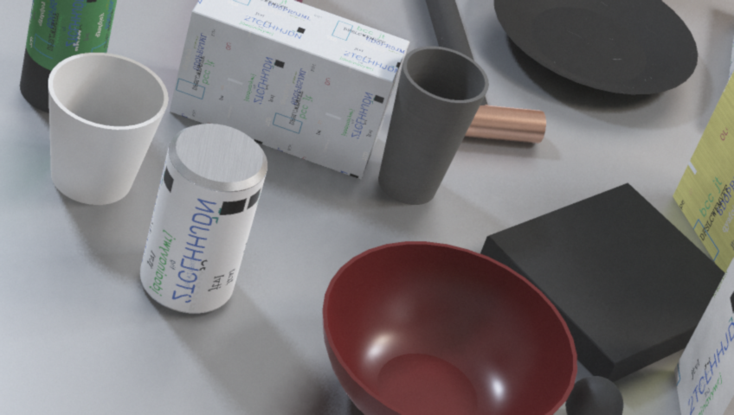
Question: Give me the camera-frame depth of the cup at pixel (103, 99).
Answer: Around 1.30 m.

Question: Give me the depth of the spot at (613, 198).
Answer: Around 1.40 m.

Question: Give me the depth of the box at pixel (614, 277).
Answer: Around 1.33 m.

